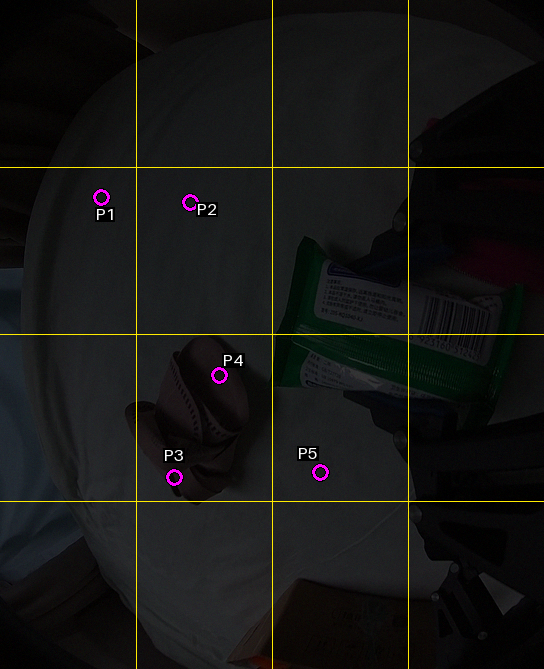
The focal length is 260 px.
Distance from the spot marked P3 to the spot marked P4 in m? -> The distance is about 0.083m.
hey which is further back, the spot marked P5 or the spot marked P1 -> Probably the spot marked P1.
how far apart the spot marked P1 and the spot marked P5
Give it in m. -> That's roughly 0.328m.
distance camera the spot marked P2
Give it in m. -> The depth is 0.156m.
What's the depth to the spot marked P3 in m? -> 0.145m from the camera.
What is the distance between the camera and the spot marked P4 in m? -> Somewhere near 0.148m.
